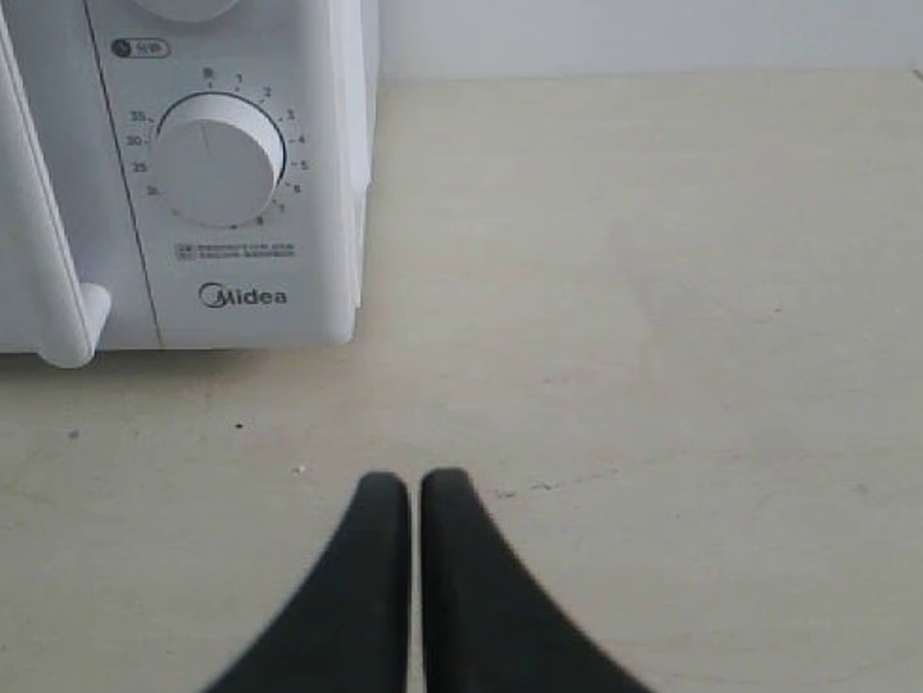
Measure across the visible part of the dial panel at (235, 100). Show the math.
Physical span ≈ 7.8 cm
Edges: (113, 112), (334, 92)
Span in pixels = sqrt((334 - 113)^2 + (112 - 92)^2) = 222 px
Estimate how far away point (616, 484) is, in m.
0.353
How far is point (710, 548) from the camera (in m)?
0.328
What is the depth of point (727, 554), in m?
0.326
